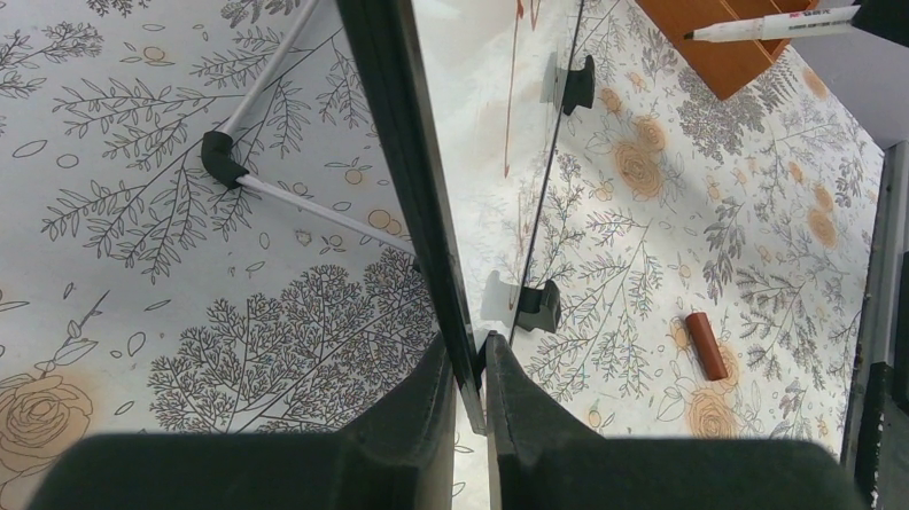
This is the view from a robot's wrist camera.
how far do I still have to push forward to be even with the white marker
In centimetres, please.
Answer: 14.1 centimeters
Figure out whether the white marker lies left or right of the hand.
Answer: right
